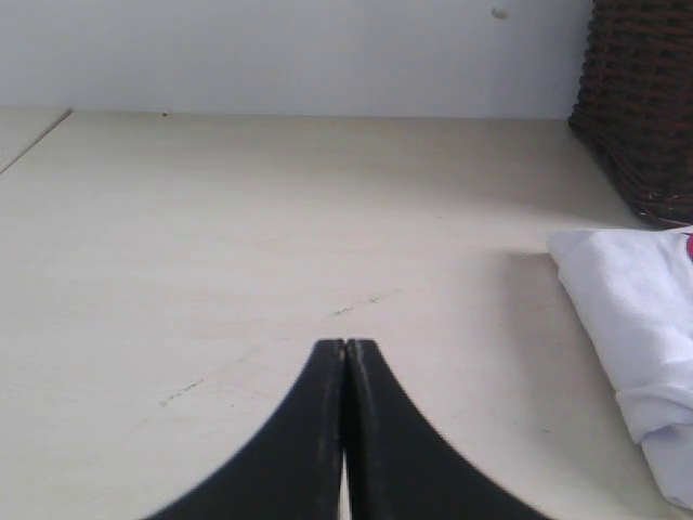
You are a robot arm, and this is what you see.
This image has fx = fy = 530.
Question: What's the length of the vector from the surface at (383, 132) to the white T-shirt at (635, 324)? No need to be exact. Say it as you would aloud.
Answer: thirty-nine centimetres

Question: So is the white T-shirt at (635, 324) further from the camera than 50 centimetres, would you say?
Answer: no

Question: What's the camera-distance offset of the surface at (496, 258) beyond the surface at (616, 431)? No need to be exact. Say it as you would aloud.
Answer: thirteen centimetres

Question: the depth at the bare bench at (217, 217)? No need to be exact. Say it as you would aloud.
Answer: forty-nine centimetres

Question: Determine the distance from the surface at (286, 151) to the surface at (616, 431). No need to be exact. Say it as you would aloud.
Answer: forty-two centimetres

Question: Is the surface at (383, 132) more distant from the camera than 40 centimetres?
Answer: yes

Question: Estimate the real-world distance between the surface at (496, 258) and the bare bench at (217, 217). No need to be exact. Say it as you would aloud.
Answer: twenty-five centimetres

